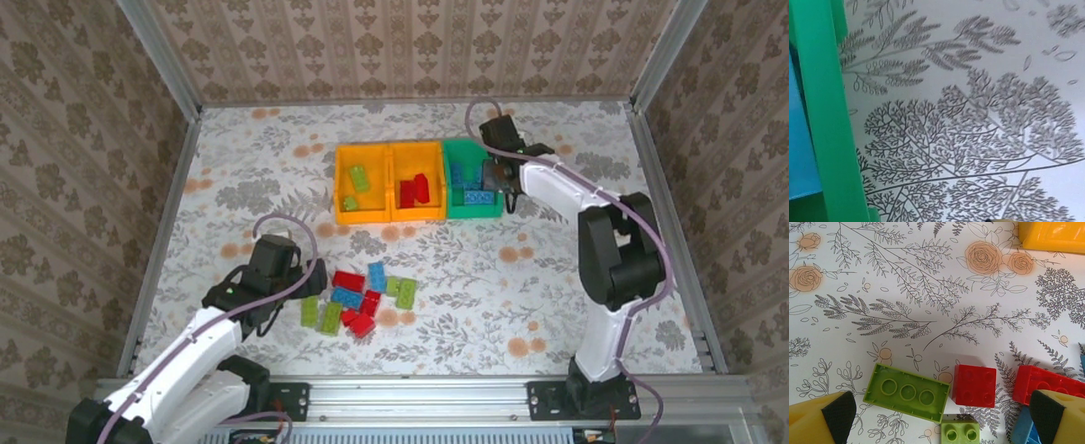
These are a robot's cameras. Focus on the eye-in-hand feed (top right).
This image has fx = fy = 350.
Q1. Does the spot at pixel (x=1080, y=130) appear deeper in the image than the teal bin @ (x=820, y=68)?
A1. yes

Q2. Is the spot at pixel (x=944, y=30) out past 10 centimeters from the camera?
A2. yes

